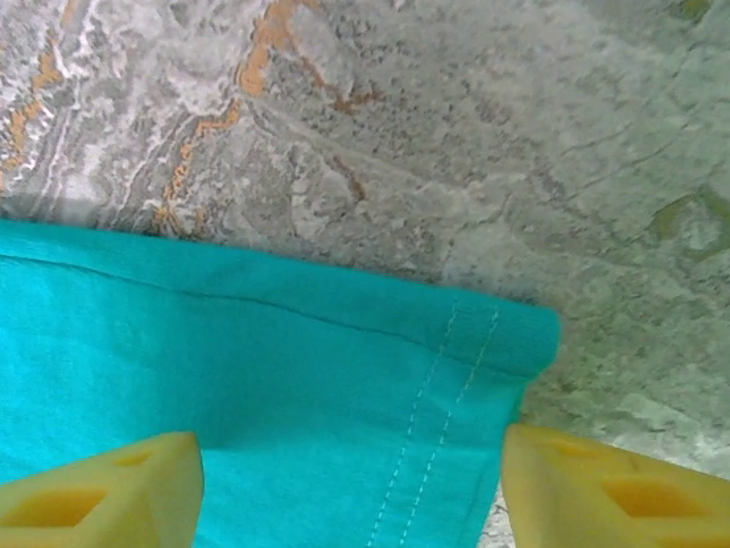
If I'm looking through this camera, how far away is pixel (45, 122)? A rough figure will do. Answer: 8 cm
Range to pixel (544, 153)? A rough figure will do. Answer: 8 cm
Pixel (646, 398) and pixel (380, 79): which is further from the camera? Answer: pixel (646, 398)
